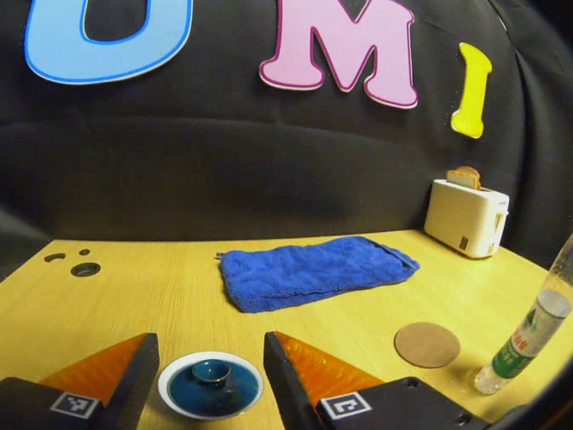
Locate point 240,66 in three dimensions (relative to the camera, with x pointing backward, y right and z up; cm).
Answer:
(-37.2, -5.5, 26.6)

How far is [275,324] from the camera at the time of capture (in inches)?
12.91

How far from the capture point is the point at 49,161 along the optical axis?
1.099ft

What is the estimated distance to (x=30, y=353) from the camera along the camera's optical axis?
16.4 cm

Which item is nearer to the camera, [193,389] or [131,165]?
[193,389]

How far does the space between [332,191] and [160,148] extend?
13.35 inches

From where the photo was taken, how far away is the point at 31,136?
0.970 ft

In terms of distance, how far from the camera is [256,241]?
0.563 metres

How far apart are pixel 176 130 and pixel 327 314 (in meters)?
0.391

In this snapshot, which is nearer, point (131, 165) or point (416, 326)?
point (416, 326)

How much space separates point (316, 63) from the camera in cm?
40.1

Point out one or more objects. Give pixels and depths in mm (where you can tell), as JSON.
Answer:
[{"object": "white toaster", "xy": [465, 207]}, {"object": "bottle", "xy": [541, 305]}, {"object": "folded blue towel", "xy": [311, 273], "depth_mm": 424}, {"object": "wooden table", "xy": [170, 301], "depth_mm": 343}, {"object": "dark teal lid", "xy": [211, 385], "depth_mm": 138}, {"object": "round brown coaster", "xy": [427, 345]}]

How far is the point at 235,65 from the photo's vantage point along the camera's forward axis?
0.368m

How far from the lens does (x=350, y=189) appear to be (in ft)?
1.842

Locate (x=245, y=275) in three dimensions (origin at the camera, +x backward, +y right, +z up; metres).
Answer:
(-0.392, -0.058, -0.101)

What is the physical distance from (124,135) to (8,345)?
0.402m

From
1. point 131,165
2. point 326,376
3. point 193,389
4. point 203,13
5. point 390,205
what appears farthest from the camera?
point 390,205

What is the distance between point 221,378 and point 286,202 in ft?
1.378
